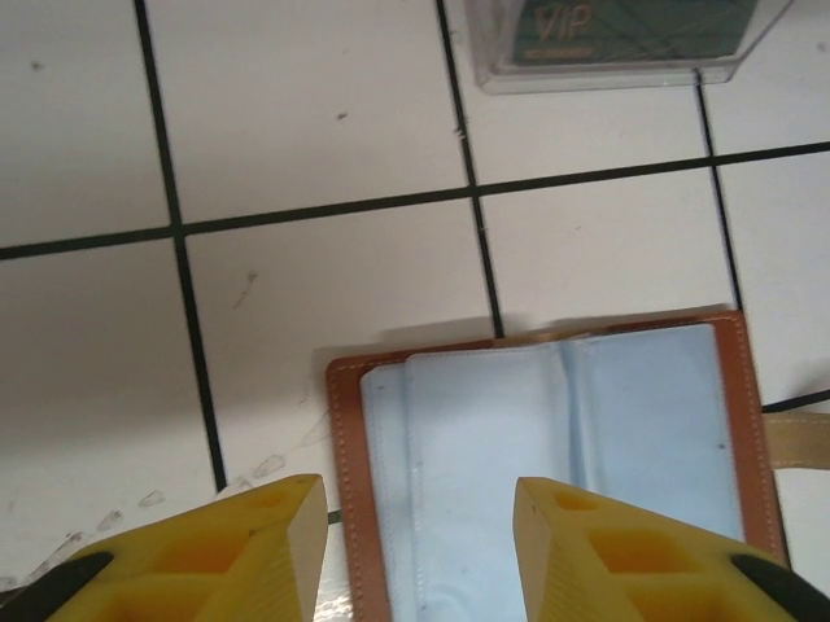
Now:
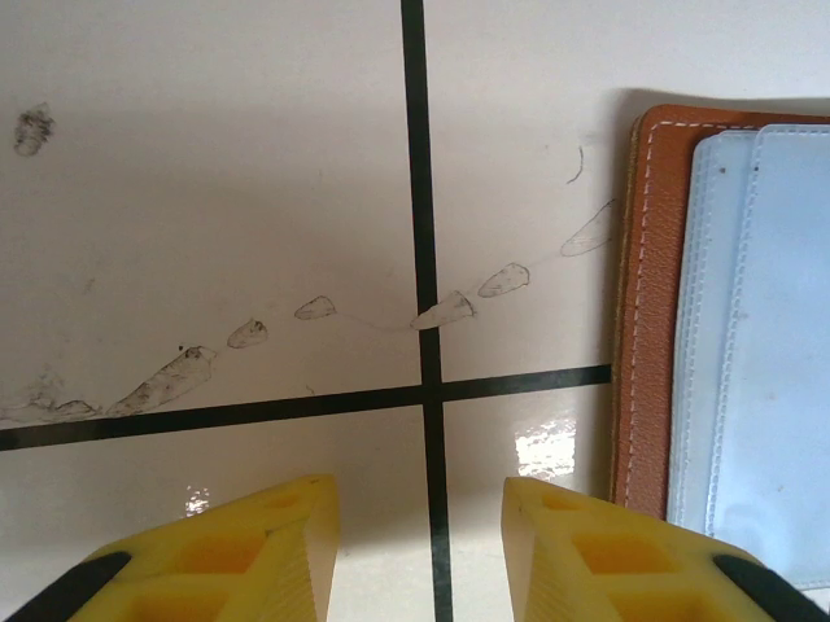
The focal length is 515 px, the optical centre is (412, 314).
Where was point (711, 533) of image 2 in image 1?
[420, 607]
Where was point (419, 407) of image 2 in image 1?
hidden
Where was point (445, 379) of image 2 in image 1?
hidden
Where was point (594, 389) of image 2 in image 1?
[334, 522]
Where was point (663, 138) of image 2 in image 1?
[342, 378]
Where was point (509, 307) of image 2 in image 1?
[271, 481]
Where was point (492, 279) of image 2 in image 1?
[260, 466]
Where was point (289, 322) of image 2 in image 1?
[141, 506]
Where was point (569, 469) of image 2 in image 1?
[326, 575]
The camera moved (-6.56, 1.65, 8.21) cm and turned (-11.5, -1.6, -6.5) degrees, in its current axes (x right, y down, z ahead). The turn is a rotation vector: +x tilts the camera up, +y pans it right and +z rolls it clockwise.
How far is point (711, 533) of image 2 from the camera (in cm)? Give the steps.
Match in image 1: (420, 607)
Lens distortion: small
Without the rotation = (420, 607) rotated by (11.5, 1.6, 6.5) degrees = (408, 483)
Shift in x = 408 - 711 = -303 px
Pixels from centre = 408 - 412 = -4 px
Depth = (focal length * move right - pixels from centre * move ahead) / shift = (515 * (-6.56) - (-4) * 8.21) / (-303) = (-3378.4 - (-32.84)) / (-303) = -3345.56 / (-303) = 11.0 cm
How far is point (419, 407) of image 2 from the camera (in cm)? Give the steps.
Match in image 1: hidden, so can't triangulate
Estimated depth ~ 10.0 cm
